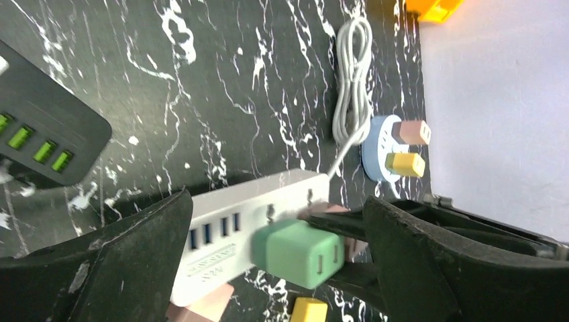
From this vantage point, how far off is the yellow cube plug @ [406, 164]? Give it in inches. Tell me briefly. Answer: The depth of the yellow cube plug @ [406, 164] is 16.9 in.
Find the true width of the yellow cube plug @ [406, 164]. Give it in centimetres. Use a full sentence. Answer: Side to side, the width of the yellow cube plug @ [406, 164] is about 3.5 cm.
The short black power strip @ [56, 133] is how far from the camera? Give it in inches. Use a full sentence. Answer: From the viewpoint of this photo, the short black power strip @ [56, 133] is 6.3 in away.
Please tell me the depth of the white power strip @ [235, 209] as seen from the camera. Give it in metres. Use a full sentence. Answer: The white power strip @ [235, 209] is at a depth of 0.176 m.
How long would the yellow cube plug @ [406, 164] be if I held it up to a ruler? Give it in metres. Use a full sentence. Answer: At its longest, the yellow cube plug @ [406, 164] measures roughly 0.057 m.
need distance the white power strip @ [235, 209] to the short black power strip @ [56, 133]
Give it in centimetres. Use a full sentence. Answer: The distance separating the white power strip @ [235, 209] and the short black power strip @ [56, 133] is roughly 10.9 cm.
